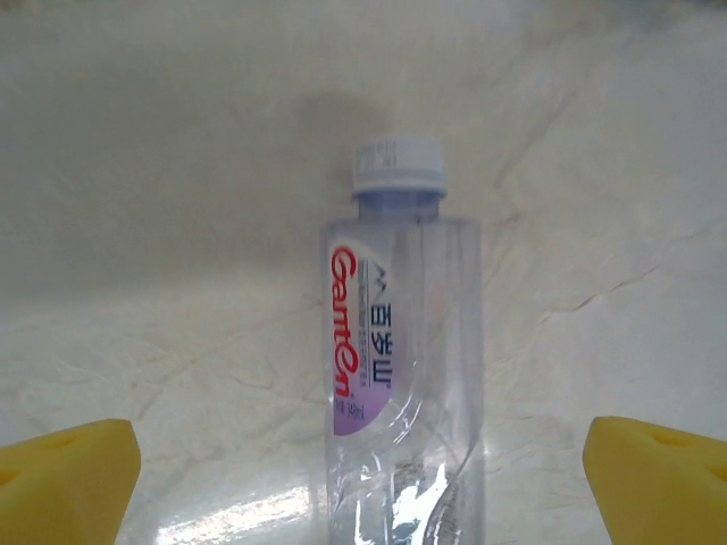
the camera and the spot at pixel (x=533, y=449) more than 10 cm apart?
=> Yes
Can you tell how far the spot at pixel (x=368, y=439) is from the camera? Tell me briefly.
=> Looks like 13.8 cm.
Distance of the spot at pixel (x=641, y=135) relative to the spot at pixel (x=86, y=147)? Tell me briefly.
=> That's roughly 24.4 cm.
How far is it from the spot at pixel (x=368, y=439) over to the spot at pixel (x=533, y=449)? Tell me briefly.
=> Around 10.7 cm, point to point.
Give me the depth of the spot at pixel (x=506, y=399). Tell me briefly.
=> Roughly 20.1 cm from the viewpoint.
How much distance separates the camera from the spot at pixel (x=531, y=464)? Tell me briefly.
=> Its depth is about 20.4 cm.
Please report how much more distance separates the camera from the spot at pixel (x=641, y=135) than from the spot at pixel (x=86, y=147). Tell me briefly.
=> Around 5.6 cm, I think.
